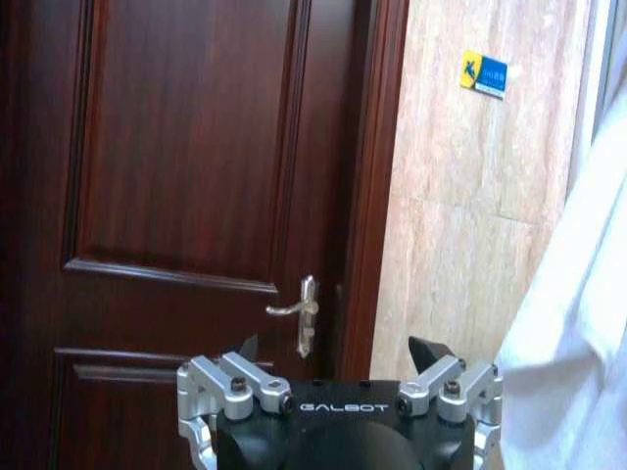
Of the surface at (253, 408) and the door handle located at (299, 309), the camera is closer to the surface at (253, 408).
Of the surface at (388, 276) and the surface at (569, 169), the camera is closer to the surface at (388, 276).
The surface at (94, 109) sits 0.630m from the camera.
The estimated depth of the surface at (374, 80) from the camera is 0.662m.
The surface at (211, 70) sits 0.680m from the camera.
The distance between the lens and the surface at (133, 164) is 0.650m.
